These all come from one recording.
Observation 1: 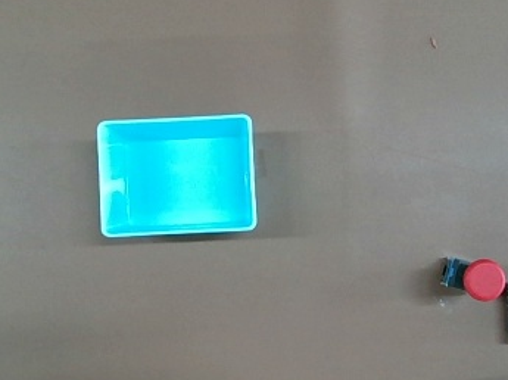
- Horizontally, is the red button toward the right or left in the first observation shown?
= right
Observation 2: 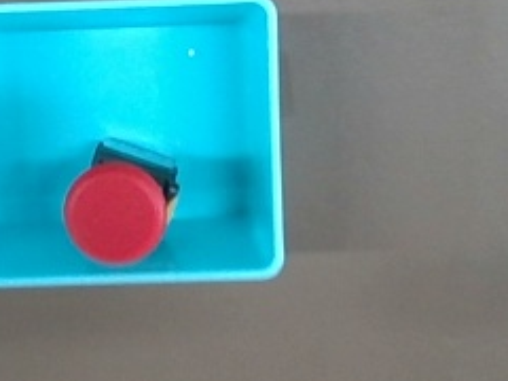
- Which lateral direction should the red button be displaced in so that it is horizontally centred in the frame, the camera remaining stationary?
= right
